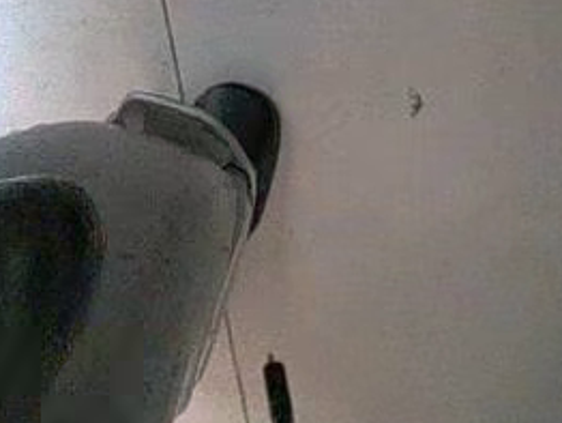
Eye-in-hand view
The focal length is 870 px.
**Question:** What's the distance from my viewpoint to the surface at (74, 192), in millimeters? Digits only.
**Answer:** 104

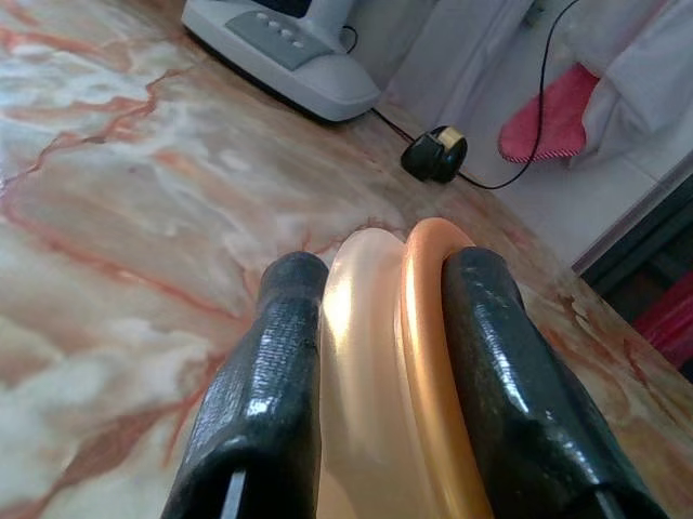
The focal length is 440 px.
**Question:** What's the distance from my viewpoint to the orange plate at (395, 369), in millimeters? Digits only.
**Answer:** 73

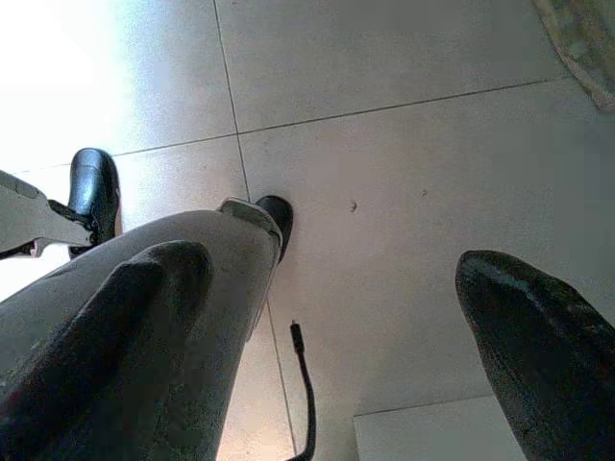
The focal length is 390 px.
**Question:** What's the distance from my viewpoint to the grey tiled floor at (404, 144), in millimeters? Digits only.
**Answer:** 576

